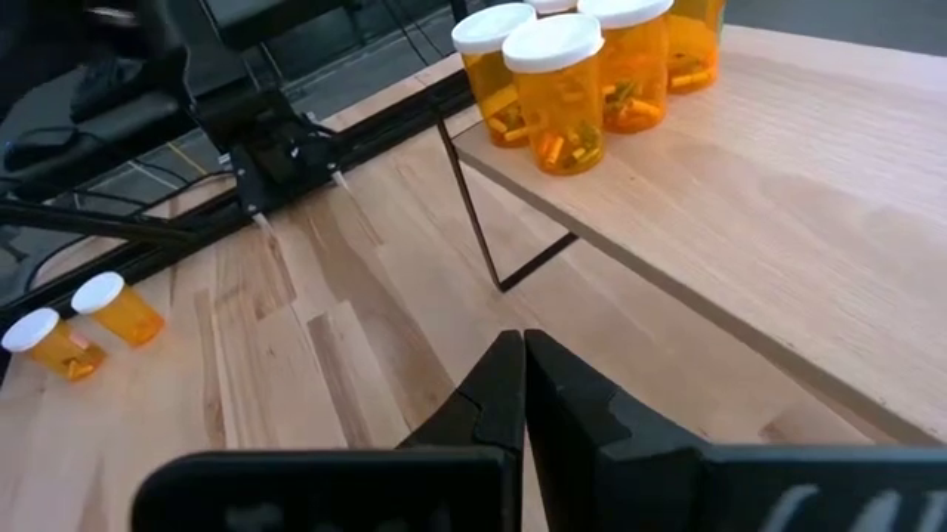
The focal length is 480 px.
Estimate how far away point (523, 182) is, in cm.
25.7
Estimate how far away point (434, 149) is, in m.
0.590
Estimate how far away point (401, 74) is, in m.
2.851
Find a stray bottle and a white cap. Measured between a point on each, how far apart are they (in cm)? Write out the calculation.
Stray bottle: at (40, 337), depth ≈ 42.8 cm
White cap: at (557, 42), depth ≈ 21.1 cm
Difference across the image ≈ 46.0 cm
Depth difference = 42.8 - 21.1 = 21.7 cm
Distance = √(difference across the image² + depth difference²) = √(46.0² + 21.7²) = 50.9 cm
